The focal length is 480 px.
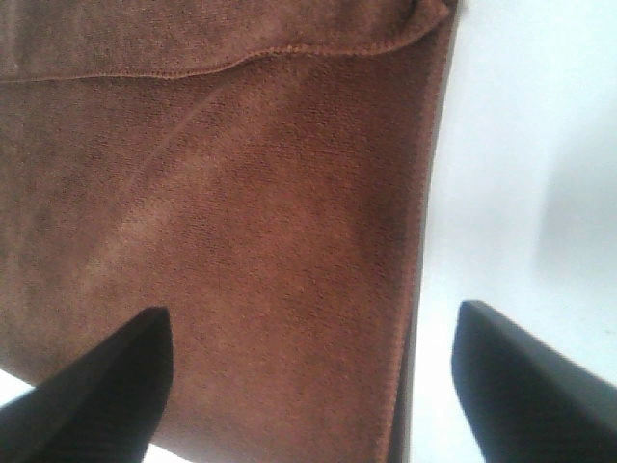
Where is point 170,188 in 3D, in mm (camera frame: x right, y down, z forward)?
(-66, -13, 229)

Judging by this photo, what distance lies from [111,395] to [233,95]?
0.14 meters

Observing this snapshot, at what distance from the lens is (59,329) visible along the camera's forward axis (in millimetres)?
280

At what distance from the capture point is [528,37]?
155 mm

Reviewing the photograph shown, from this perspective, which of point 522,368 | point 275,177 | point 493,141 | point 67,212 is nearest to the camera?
point 522,368

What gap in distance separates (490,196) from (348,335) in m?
0.08

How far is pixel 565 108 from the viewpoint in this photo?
0.15 m

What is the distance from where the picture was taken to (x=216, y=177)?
216mm

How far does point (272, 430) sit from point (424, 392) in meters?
0.07

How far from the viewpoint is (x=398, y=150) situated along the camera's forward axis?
17.6 cm

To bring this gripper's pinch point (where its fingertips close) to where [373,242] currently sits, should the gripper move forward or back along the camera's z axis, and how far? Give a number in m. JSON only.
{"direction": "forward", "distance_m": 0.064}

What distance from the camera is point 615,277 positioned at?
0.15m

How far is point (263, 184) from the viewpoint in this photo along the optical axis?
20.5cm

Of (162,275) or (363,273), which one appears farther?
(162,275)

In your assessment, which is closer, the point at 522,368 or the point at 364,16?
the point at 522,368

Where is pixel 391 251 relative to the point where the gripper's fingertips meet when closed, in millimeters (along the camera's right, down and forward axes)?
(31, -18, 62)

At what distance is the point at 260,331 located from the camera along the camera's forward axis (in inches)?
8.46

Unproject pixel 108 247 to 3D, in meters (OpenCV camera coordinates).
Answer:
(-0.105, 0.017, 0.254)

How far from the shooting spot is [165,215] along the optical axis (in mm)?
233

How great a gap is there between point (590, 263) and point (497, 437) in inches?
3.23

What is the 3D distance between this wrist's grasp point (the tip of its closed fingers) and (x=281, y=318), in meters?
0.09

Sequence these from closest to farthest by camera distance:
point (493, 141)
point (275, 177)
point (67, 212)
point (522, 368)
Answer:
point (522, 368) → point (493, 141) → point (275, 177) → point (67, 212)

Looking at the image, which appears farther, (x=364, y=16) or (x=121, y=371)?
(x=364, y=16)

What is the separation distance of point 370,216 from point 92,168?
0.507 feet

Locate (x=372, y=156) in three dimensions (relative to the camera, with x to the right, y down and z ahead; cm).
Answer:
(2.4, -2.2, 18.1)

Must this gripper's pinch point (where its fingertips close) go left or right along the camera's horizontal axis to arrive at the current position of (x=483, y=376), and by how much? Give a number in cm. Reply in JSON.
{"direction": "right", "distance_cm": 3.7}

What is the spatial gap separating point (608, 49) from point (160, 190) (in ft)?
0.61
